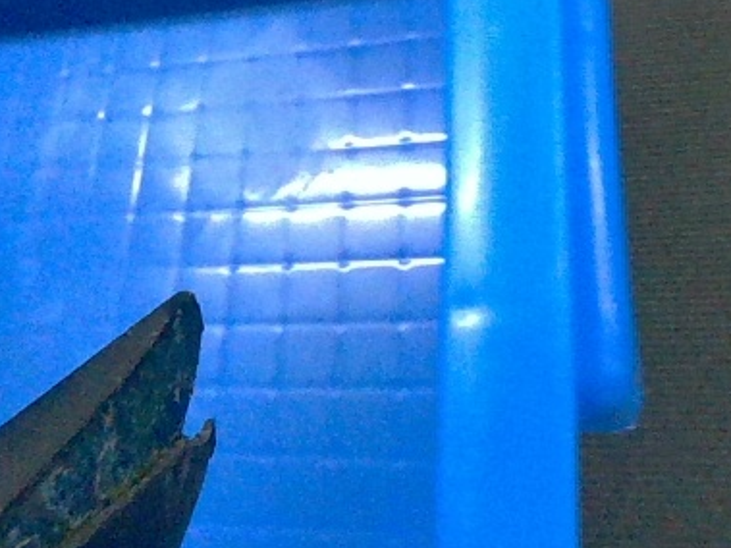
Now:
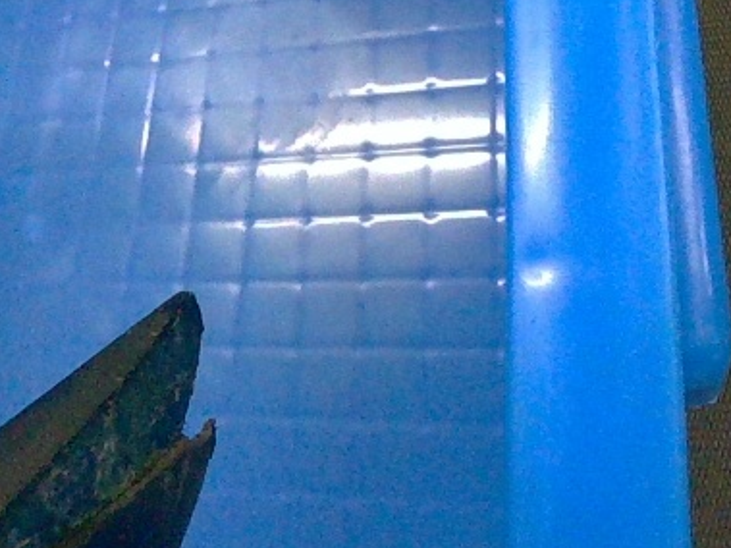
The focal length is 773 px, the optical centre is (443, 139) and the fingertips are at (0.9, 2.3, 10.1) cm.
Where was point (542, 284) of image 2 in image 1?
[468, 325]
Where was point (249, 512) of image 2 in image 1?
[230, 546]
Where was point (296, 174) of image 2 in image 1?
[278, 222]
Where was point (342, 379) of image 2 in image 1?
[318, 417]
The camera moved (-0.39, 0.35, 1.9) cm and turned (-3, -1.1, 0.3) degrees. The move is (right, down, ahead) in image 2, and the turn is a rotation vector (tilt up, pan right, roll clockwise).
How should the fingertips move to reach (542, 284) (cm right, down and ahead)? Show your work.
Same point in image 1: (468, 325)
Lens distortion: small
Corrected for the turn = (468, 325) rotated by (3, 1.1, -0.3) degrees = (483, 283)
Shift in x = 483 - 542 = -59 px
Pixels from centre = 483 - 443 = 40 px
Depth = (focal length · move right - pixels from centre · move ahead) / shift = (773 · (-0.39) - 40 · 1.9) / (-59) = (-301.47 - 76) / (-59) = -377.47 / (-59) = 6.4 cm
Right of the camera = (x - centre x) · depth / focal length = (542 - 443) · 6.4 / 773 = 0.8 cm
Down from the camera = (y - centre y) · depth / focal length = (284 - 139) · 6.4 / 773 = 1.2 cm
From the fingertips = (right, down, depth) - fingertips = (0.8, 1.2, 6.4) - (0.9, 2.3, 10.1) = (-0.1, -1.1, -3.7) cm
Between the fingers? no
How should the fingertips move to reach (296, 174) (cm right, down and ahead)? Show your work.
Same point in image 1: (278, 222)
Lens distortion: small
Corrected for the turn = (278, 222) rotated by (3, 1.1, -0.3) degrees = (294, 182)
Shift in y = 182 - 174 = 8 px, too small to triangulate
Depth ≈ 26.0 cm
Right of the camera = (x - centre x) · depth / focal length = (296 - 443) · 26.0 / 773 = -4.9 cm
Down from the camera = (y - centre y) · depth / focal length = (174 - 139) · 26.0 / 773 = 1.2 cm
From the fingertips = (right, down, depth) - fingertips = (-4.9, 1.2, 26.0) - (0.9, 2.3, 10.1) = (-5.8, -1.1, 15.9) cm
Between the fingers? no
